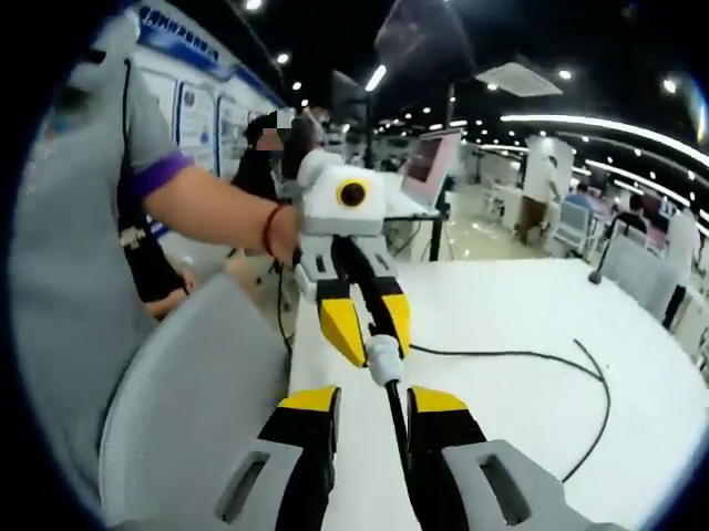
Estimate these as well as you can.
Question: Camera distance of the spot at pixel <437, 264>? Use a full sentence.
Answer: Judging by eye, the spot at pixel <437, 264> is 2 ft from the camera.

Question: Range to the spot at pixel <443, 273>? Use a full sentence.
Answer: Looking through the camera, the spot at pixel <443, 273> is about 2 ft away.

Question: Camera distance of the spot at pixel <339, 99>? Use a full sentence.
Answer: From where the picture was taken, the spot at pixel <339, 99> is about 3 ft away.

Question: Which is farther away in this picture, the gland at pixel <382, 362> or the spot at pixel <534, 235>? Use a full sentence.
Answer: Between the gland at pixel <382, 362> and the spot at pixel <534, 235>, the greater distance from the camera belongs to the spot at pixel <534, 235>.

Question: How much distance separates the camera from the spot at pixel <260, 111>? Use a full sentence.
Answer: The depth of the spot at pixel <260, 111> is 8 ft.

